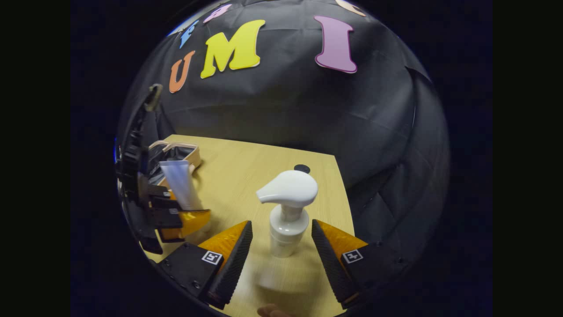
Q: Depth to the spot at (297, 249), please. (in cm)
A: It's 23.2 cm away.
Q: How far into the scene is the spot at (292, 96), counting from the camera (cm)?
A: Roughly 47.4 cm from the viewpoint.
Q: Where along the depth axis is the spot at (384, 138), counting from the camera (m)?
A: Roughly 0.493 m from the viewpoint.
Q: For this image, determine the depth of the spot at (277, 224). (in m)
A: Estimated at 0.144 m.
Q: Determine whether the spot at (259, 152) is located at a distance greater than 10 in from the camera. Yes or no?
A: yes
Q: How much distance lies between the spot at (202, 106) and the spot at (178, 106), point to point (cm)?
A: roughly 24.9 cm
